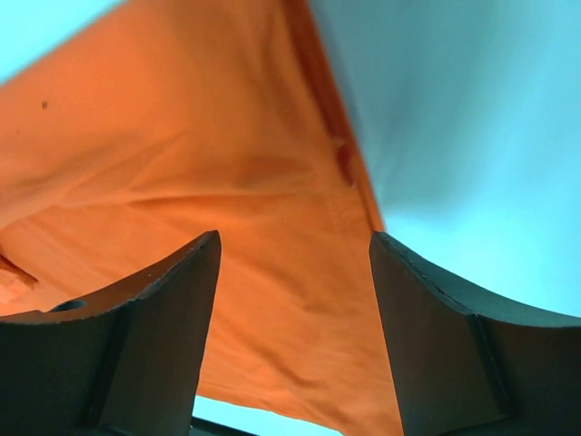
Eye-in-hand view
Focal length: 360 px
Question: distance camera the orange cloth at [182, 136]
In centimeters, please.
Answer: 17.2 cm

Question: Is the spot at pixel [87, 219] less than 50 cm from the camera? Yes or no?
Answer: yes

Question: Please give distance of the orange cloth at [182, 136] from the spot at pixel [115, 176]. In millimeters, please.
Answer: 66 mm

